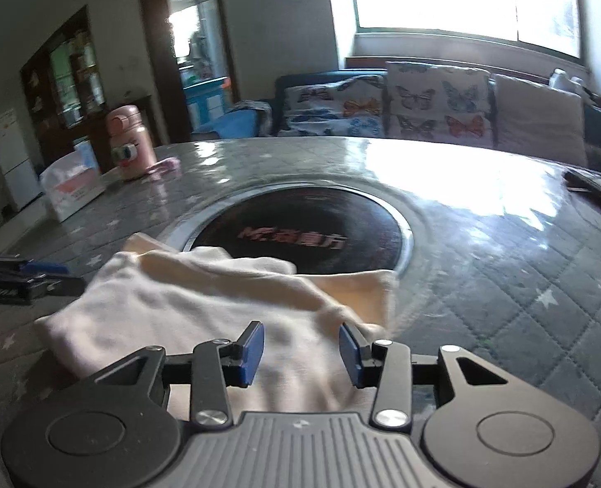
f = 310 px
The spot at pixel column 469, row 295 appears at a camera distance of 0.215 meters.
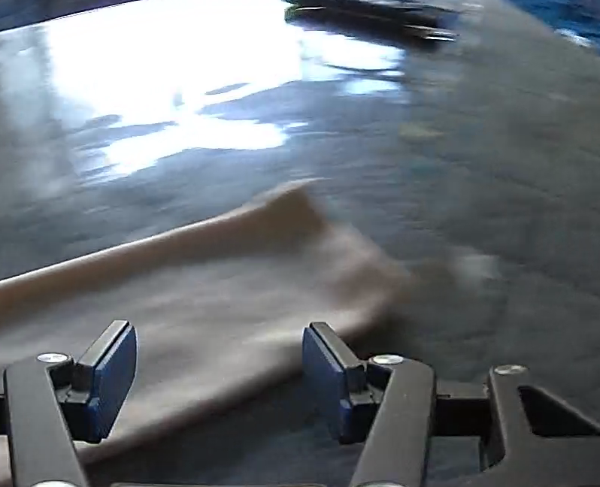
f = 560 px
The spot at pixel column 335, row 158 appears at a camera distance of 0.285 meters.
